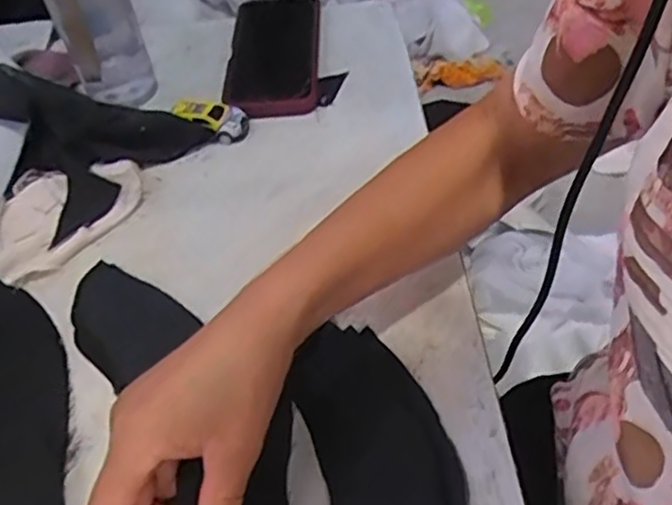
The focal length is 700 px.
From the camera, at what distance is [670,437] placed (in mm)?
298

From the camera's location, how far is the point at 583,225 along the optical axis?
97.3cm

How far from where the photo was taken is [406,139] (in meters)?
0.565

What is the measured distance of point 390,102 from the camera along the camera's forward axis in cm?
58.4

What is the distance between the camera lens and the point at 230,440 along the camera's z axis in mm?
308

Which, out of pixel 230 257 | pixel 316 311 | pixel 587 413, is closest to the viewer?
pixel 316 311

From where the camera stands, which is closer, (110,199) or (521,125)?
(521,125)

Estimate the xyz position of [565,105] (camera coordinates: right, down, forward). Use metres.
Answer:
(0.113, -0.072, 0.341)

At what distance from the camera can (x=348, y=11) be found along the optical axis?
26.96 inches

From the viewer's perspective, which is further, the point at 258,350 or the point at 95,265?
the point at 95,265

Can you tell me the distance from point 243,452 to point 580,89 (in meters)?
0.227

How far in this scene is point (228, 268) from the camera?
485 millimetres

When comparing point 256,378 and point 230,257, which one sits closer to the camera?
point 256,378

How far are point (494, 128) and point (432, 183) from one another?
49 millimetres

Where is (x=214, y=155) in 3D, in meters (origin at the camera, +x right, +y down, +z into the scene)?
(-0.096, -0.077, 0.557)

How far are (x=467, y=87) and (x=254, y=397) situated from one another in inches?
41.89

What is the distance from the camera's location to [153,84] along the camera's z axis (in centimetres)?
62.1

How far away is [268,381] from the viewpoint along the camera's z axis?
318mm

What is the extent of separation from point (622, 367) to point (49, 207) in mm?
410

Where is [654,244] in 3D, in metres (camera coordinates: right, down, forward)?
(0.121, -0.003, 0.262)

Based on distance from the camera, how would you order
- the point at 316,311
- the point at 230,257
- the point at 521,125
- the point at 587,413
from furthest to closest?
the point at 230,257 > the point at 587,413 > the point at 521,125 > the point at 316,311

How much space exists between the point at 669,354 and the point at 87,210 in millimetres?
403

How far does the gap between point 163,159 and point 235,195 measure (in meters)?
0.074
